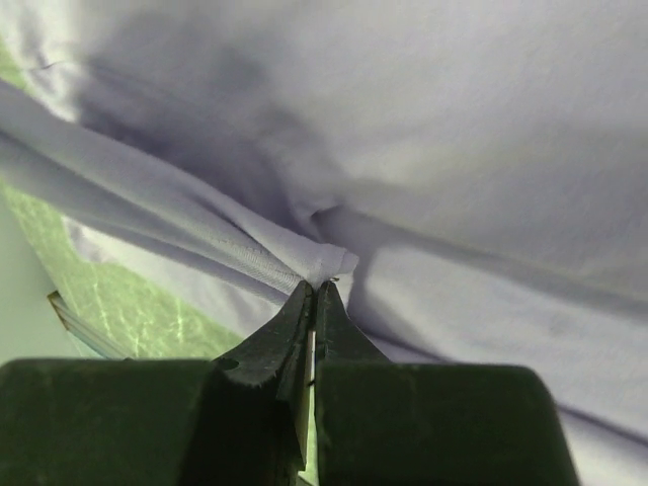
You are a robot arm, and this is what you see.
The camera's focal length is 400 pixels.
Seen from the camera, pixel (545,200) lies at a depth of 0.12 meters.
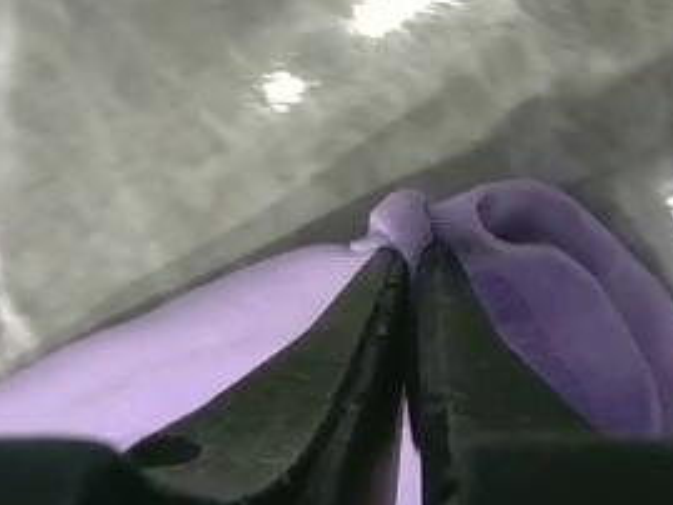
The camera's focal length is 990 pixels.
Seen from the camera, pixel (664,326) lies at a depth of 0.16 meters.
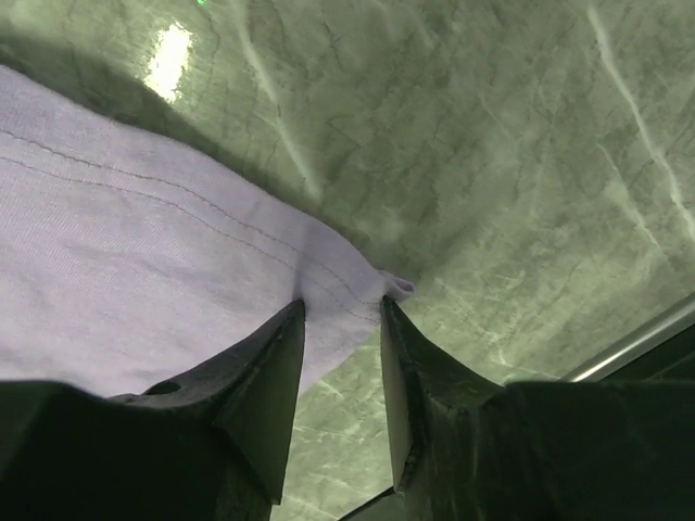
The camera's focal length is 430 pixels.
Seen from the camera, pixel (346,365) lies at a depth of 0.17 meters.
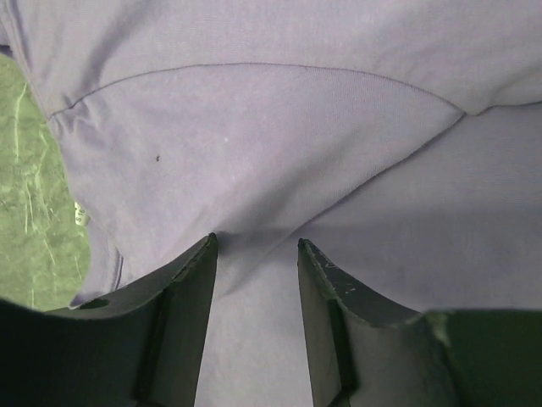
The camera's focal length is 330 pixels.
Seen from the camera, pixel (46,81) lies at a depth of 0.19 meters.
